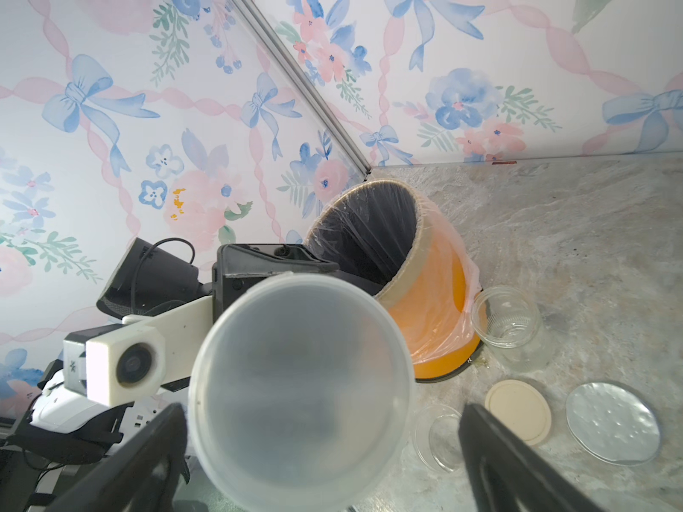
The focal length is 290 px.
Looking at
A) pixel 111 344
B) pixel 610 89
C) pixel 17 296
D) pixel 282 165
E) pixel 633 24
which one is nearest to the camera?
pixel 111 344

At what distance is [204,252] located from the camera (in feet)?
2.411

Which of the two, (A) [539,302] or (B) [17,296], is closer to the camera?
(A) [539,302]

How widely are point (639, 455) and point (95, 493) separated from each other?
512 millimetres

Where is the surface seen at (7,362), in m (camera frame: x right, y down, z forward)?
(-0.672, 0.200, 0.545)

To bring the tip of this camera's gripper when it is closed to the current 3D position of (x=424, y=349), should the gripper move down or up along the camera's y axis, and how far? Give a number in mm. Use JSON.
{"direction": "down", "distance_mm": 78}

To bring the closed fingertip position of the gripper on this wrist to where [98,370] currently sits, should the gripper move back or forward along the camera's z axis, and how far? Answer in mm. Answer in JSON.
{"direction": "forward", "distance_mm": 41}

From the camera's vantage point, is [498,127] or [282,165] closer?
[498,127]

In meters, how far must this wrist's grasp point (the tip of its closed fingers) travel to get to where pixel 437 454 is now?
0.461

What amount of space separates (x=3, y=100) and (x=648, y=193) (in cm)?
107.0

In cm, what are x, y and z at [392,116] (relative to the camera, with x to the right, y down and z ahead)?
(13.4, -34.4, 76.3)

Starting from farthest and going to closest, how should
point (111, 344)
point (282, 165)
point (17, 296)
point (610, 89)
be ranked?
point (282, 165) → point (17, 296) → point (610, 89) → point (111, 344)

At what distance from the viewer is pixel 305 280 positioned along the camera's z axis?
110mm

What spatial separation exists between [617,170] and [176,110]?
87.8cm

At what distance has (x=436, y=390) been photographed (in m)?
0.506

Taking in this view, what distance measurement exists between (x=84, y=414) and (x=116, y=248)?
403mm

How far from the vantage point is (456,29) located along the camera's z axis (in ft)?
1.697

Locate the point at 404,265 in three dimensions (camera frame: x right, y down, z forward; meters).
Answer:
(0.074, 0.010, 0.345)

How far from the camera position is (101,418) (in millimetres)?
383

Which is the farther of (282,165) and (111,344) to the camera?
(282,165)

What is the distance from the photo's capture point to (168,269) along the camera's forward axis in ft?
0.793

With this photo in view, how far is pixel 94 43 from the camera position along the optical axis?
0.534 m

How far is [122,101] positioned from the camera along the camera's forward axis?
0.574m

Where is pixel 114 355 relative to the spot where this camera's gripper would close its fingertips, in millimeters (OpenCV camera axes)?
(-110, -5, 43)

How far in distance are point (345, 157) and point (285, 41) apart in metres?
0.353

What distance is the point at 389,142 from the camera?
2.812 feet

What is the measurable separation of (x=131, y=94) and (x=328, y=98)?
0.489m
